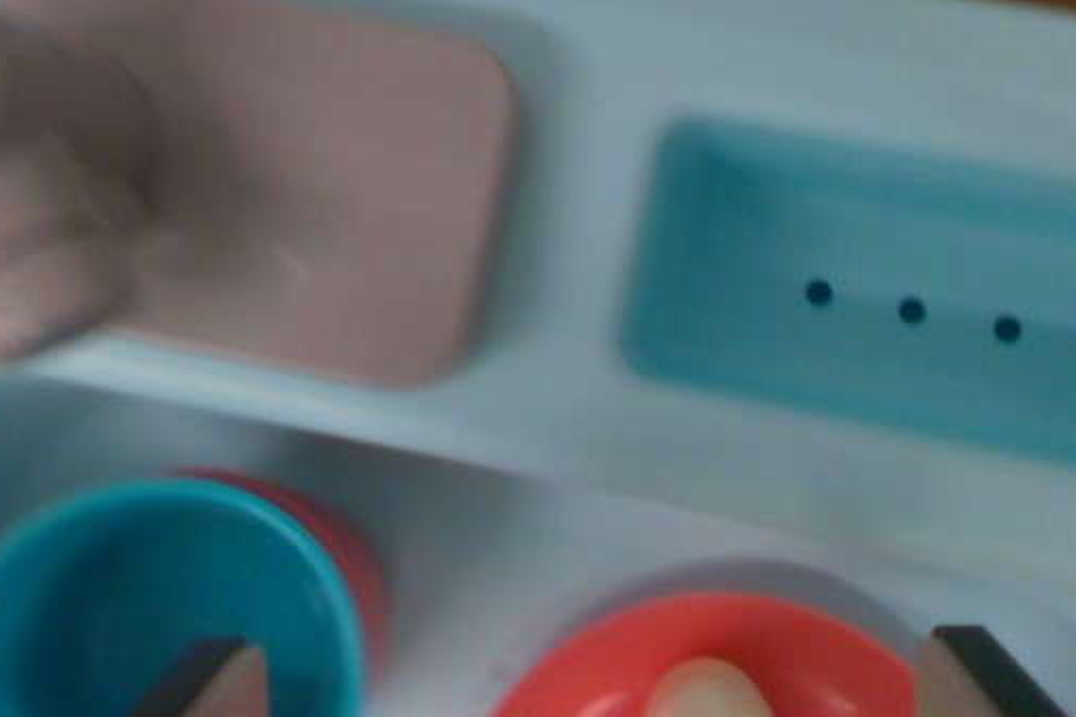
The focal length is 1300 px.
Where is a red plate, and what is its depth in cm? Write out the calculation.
Pixel: (813, 668)
Edges: (550, 654), (895, 654)
Apparent size = 895 - 550 = 345 px
True size ≈ 6.0 cm
Distance from the camera = focal length × true size / apparent size = 1300 × 6.0 / 345 = 22.6 cm
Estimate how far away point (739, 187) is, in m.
0.23
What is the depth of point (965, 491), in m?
0.18
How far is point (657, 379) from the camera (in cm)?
18.9
